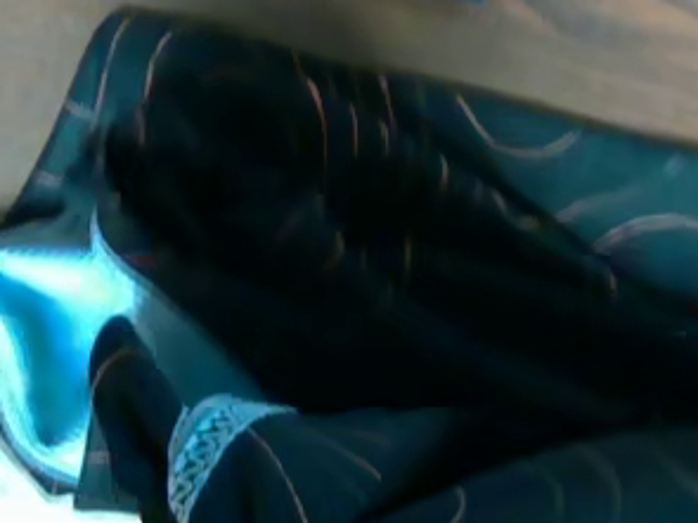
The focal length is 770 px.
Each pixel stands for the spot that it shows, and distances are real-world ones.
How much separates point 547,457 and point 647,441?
0.032 metres

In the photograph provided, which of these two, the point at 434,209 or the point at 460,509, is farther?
the point at 434,209

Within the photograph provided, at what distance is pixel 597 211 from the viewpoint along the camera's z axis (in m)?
0.243

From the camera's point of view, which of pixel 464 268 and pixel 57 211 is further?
pixel 464 268

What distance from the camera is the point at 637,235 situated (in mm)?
246

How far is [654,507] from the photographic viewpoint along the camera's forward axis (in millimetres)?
223

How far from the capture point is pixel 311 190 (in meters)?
0.219

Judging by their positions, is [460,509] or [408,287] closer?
[460,509]

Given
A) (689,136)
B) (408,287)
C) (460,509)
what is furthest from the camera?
(689,136)

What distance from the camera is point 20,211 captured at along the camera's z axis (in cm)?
21.6

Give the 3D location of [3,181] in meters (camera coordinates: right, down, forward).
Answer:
(-0.103, -0.024, 0.217)

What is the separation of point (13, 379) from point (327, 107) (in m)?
0.116

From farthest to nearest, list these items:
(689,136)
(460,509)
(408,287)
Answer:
(689,136)
(408,287)
(460,509)

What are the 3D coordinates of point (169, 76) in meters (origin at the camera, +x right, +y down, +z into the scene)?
(-0.051, -0.052, 0.214)

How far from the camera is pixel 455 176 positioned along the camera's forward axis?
23.1 centimetres

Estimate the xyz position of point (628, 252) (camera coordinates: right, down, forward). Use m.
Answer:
(0.083, -0.002, 0.246)

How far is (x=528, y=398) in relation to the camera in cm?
22.7

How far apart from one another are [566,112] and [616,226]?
3.7 centimetres

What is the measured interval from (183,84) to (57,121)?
0.131 ft

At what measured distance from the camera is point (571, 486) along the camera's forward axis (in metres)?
0.216

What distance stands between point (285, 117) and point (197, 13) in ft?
0.138

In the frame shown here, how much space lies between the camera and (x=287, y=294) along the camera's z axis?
0.211 metres

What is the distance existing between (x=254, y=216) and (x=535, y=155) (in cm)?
8.7
